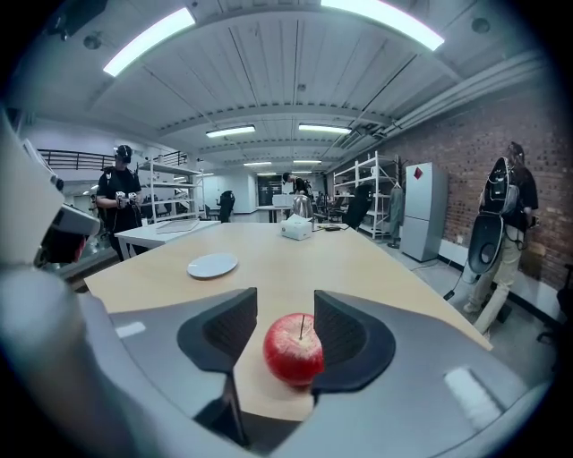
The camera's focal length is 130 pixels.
The distance between the lens and the spot at (321, 124) is 2.46 m.
Straight-line distance, the spot at (321, 124) to the spot at (280, 313): 3.29 m.
The spot at (277, 138) and the spot at (337, 176) sit about 2.38 m from each other.
From the camera's viewpoint, the farther of the spot at (234, 169) and the spot at (238, 129) is the spot at (234, 169).
Between the spot at (280, 313) and the spot at (277, 138), the lens is nearest to the spot at (280, 313).
Measured point to point, the spot at (224, 164) and the spot at (234, 169) are 0.45 m apart.
The distance from the camera to the spot at (224, 164) is 4.67 m.
The spot at (337, 176) appears at a camera distance of 4.43 m.
